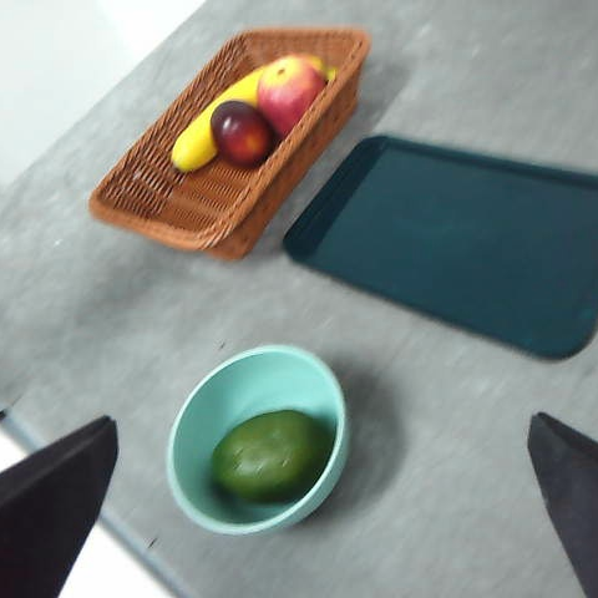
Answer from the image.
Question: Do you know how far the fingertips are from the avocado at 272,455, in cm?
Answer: 23.8

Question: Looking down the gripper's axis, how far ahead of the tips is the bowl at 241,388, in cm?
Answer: 24.6

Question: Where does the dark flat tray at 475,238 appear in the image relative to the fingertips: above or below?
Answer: above

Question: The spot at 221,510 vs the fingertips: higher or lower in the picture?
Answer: lower

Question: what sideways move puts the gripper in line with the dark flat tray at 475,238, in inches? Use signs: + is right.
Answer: 4.7

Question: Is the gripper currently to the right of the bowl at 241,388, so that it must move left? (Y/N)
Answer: Y

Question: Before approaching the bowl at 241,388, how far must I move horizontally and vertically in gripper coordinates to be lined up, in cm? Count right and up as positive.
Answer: [-5.9, -13.3]

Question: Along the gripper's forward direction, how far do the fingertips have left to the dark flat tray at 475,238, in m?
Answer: 0.325

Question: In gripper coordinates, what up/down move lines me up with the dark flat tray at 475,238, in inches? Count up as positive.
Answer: -1.8

